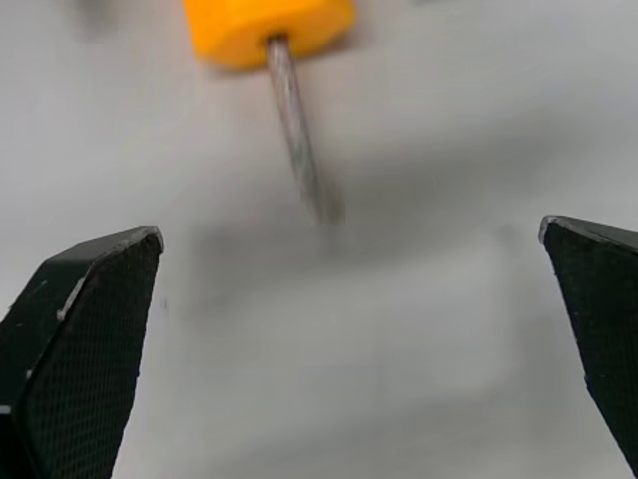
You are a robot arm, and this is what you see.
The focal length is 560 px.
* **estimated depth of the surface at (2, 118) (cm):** 10.9
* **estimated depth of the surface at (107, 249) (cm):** 7.9
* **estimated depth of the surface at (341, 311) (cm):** 11.6
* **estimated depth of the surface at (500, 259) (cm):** 11.7
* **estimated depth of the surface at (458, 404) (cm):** 11.7
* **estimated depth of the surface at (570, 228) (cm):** 9.5
